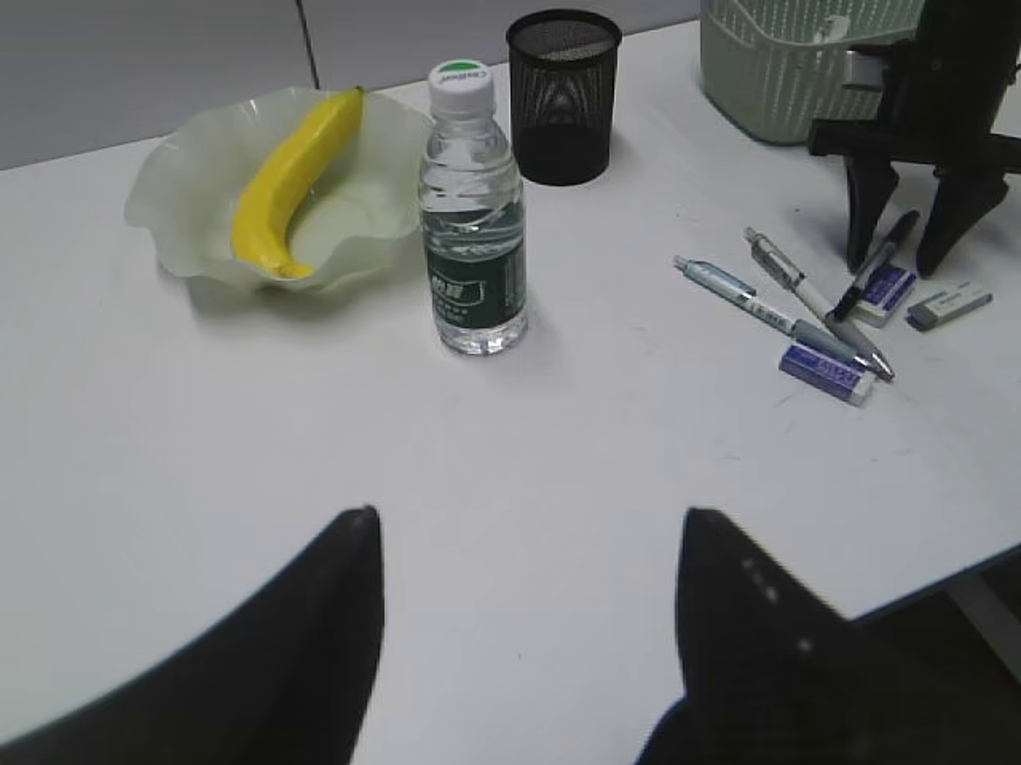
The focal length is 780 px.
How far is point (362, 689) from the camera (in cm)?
10.8
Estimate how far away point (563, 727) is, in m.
0.34
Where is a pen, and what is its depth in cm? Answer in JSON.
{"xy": [768, 255], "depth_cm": 52.8}
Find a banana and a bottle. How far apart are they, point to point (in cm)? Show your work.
Banana: at (272, 198), depth ≈ 54.2 cm
Bottle: at (469, 182), depth ≈ 39.8 cm
Difference in the image plane ≈ 14.5 cm
Depth difference = 54.2 − 39.8 = 14.4 cm
Straight-line distance = √(difference in the image plane² + depth difference²) = √(14.5² + 14.4²) = 20.4 cm
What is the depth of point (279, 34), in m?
0.65
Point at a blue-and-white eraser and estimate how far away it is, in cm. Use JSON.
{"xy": [820, 370], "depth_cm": 45.4}
